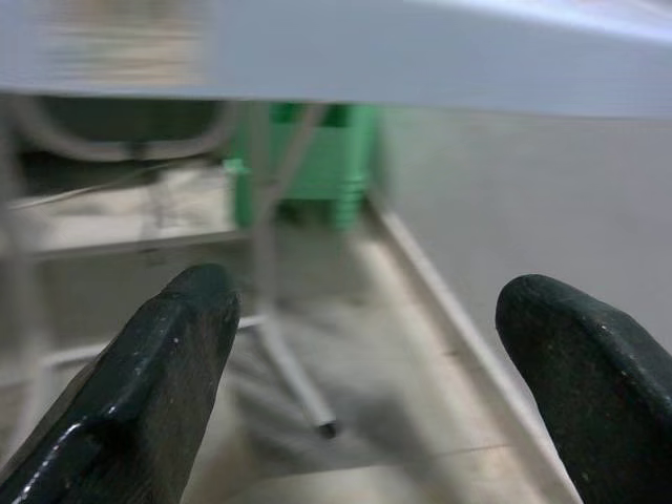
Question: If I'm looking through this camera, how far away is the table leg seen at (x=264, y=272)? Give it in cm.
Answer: ~86.7 centimeters.

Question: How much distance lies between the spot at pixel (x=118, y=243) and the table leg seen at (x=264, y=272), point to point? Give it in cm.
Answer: ~38.4 centimeters.

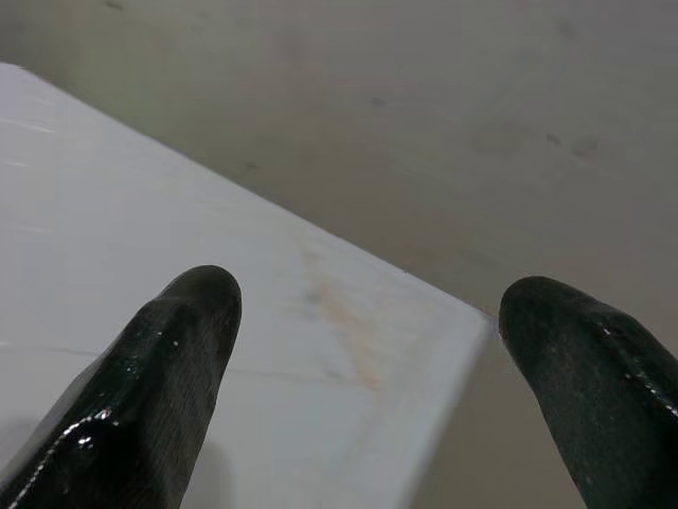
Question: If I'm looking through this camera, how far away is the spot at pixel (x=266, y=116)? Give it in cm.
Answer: ~81.2 centimeters.

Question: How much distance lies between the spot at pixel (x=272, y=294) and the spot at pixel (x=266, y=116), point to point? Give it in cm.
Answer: ~58.2 centimeters.

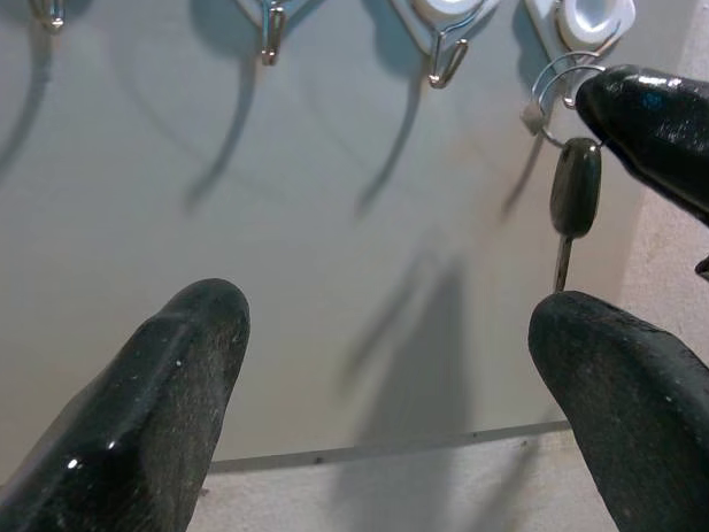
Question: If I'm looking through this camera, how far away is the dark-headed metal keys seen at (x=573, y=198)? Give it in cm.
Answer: ~15.6 centimeters.

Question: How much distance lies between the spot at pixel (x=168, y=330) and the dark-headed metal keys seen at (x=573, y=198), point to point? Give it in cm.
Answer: ~13.6 centimeters.

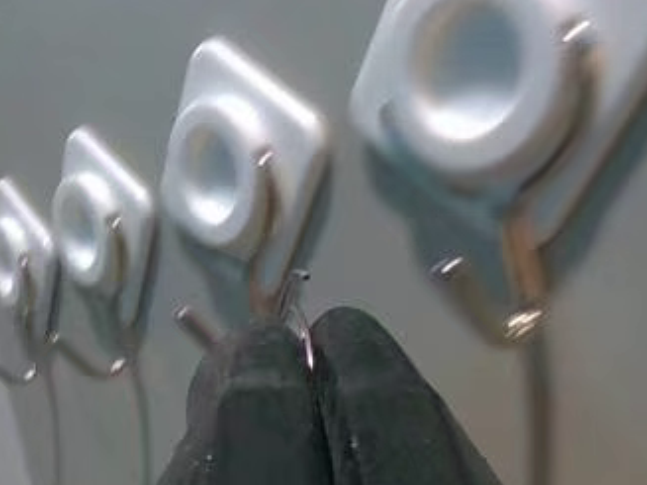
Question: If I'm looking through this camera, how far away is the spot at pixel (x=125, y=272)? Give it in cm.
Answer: ~20.6 centimeters.

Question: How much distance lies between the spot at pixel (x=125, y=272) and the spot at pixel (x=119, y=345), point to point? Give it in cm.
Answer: ~2.4 centimeters.

